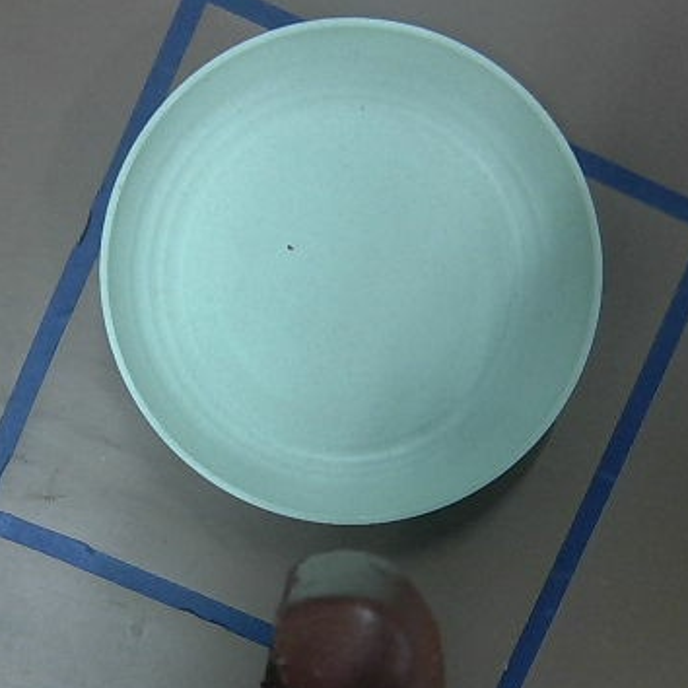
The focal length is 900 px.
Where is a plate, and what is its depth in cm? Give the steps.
Position in the image: (352, 271)
Opposite edges: (350, 18), (350, 523)
Size in pixels = 523 - 18 = 505 px
Real size: about 19.9 cm
Distance from the camera = focal length * real size / size in pixels = 900 * 19.9 / 505 = 35.5 cm
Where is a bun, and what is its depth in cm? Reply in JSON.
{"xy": [358, 655], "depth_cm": 14.5}
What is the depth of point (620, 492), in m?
0.388
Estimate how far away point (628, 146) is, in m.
0.380
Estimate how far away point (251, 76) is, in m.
0.360
